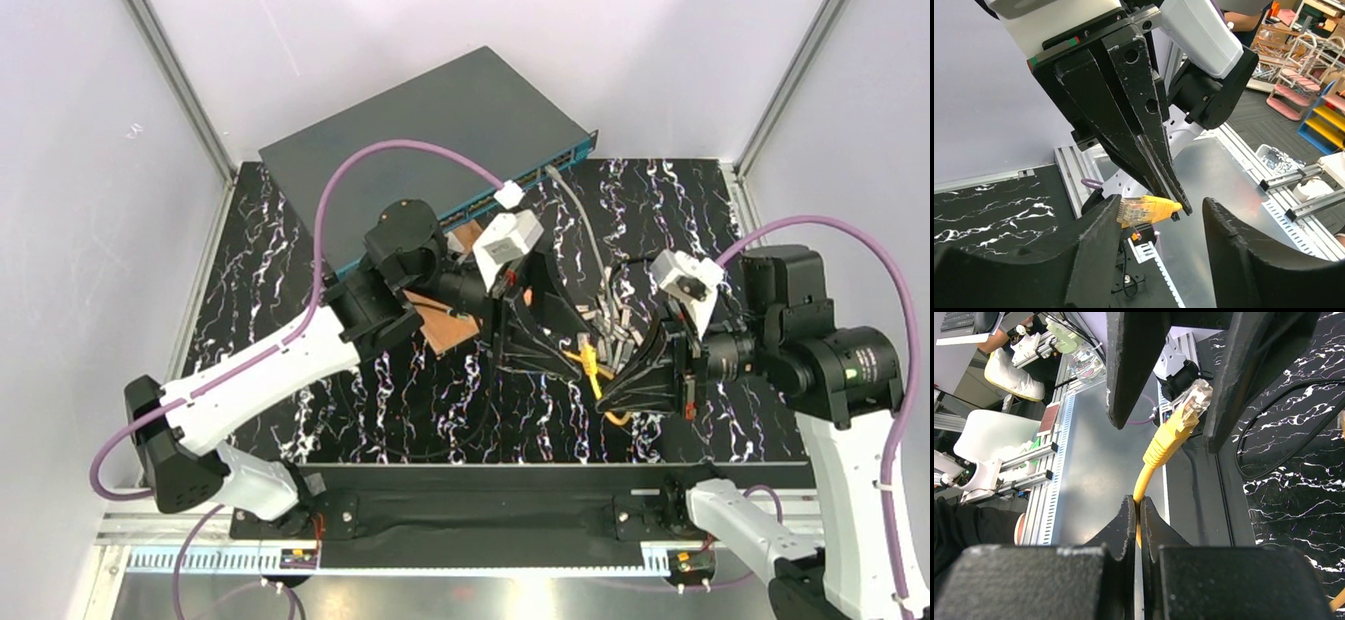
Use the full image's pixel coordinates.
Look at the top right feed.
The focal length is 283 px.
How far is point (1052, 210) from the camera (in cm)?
62.0
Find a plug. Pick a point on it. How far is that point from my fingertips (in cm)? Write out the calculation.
Where the fingertips would meet: pixel (1162, 204), depth ≈ 14.9 cm
Plug: pixel (1147, 208), depth ≈ 14.3 cm
Forward = object depth - fingertip depth = 14.3 - 14.9 = -0.6 cm
Right of the fingertips ≈ -0.8 cm
Down from the fingertips ≈ 0.2 cm
Distance = sqrt(forward^2 + right^2 + down^2) = sqrt((-0.6)^2 + (-0.8)^2 + 0.2^2) = 1.0 cm
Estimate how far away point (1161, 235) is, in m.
0.630
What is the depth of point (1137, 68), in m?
0.156
